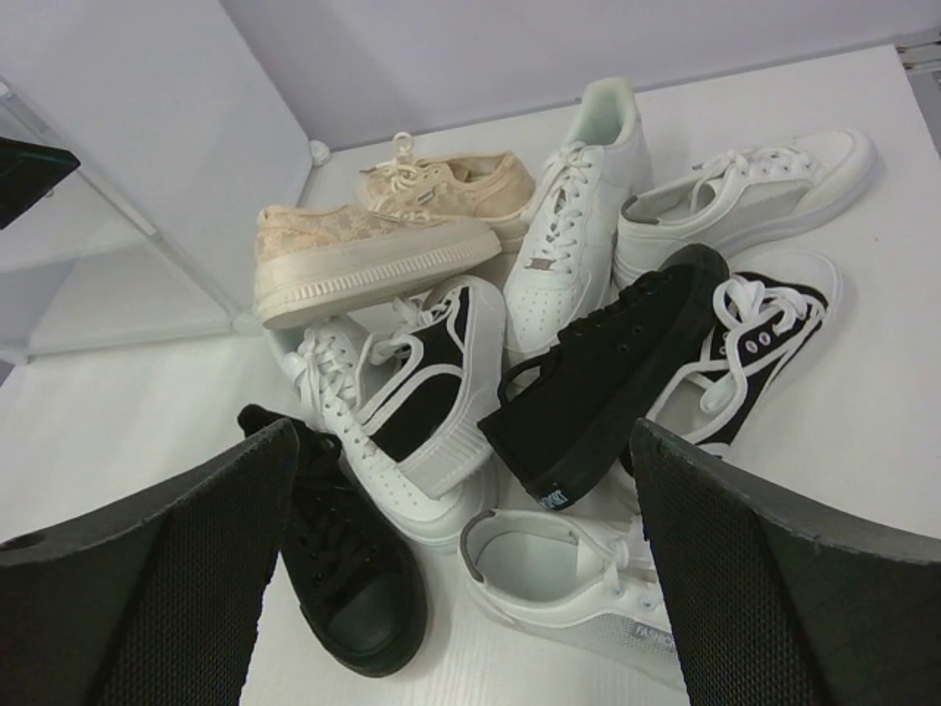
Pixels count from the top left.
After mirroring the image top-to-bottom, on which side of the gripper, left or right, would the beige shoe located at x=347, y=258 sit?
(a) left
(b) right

a

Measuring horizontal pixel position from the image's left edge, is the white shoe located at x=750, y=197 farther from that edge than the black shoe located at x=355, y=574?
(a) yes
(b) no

a

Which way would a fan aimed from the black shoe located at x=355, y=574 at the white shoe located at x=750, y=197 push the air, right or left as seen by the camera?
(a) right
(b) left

a

